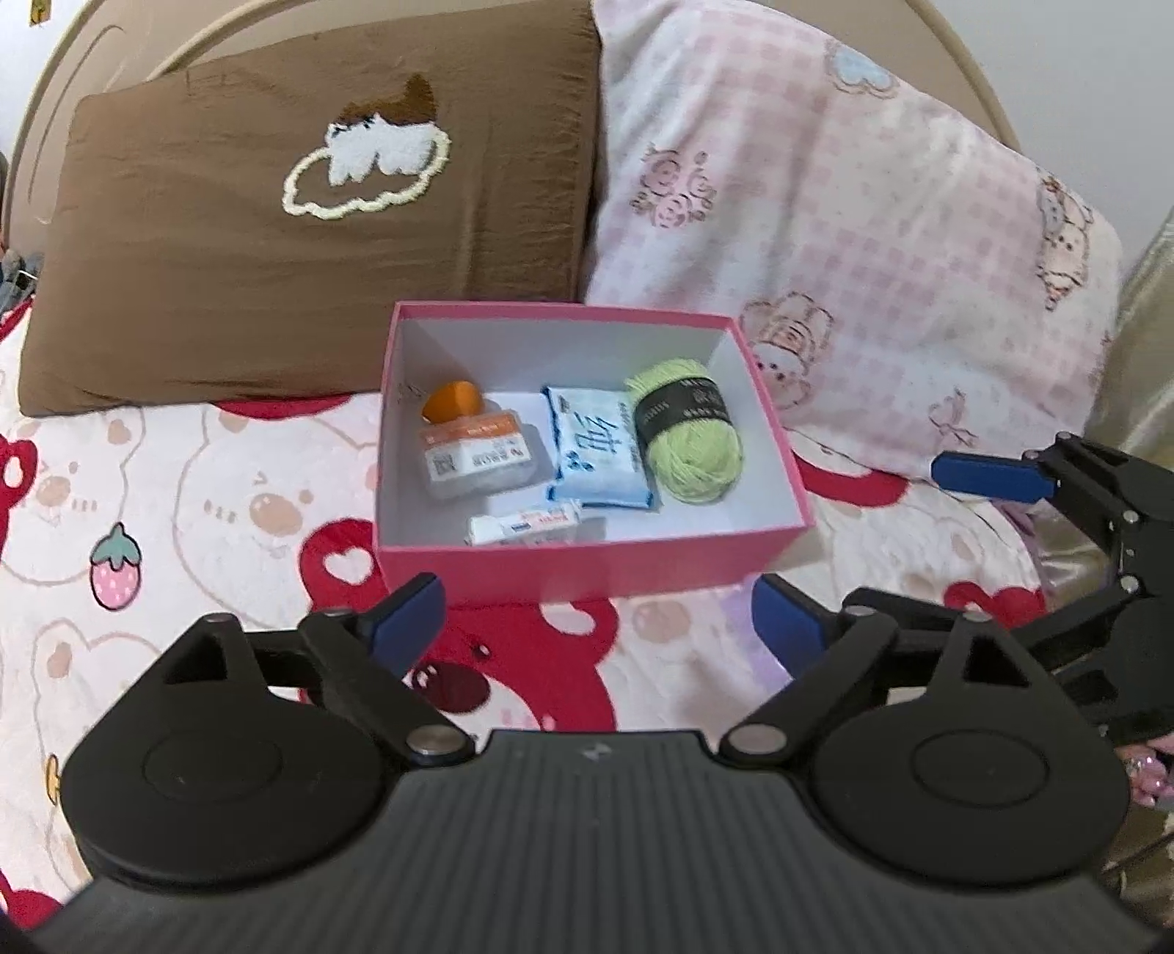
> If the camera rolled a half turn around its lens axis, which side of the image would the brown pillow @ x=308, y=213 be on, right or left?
right
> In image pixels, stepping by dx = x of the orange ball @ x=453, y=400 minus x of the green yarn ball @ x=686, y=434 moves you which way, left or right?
left
